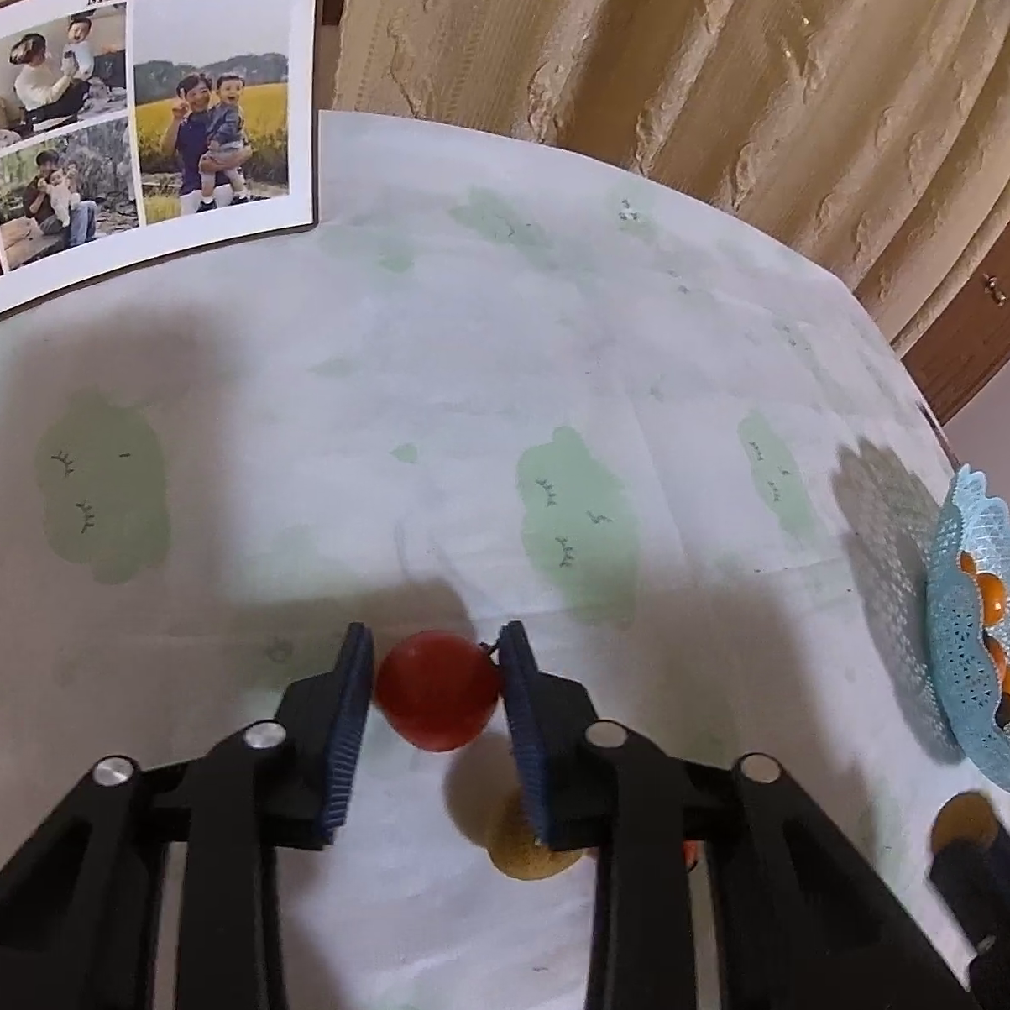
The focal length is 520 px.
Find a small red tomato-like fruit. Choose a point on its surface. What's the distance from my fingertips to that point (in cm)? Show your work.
Where the fingertips would meet: pixel (434, 641), depth ≈ 13.1 cm
Small red tomato-like fruit: pixel (438, 684), depth ≈ 10.4 cm
Forward = object depth - fingertip depth = 10.4 - 13.1 = -2.7 cm
Right of the fingertips ≈ 0.1 cm
Down from the fingertips ≈ 0.3 cm
Total distance = √(forward² + right² + down²) = √((-2.7)² + 0.1² + 0.3²) = 2.7 cm
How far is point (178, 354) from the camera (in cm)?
16.4
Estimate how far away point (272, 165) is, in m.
0.185
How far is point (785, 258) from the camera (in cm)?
36.4
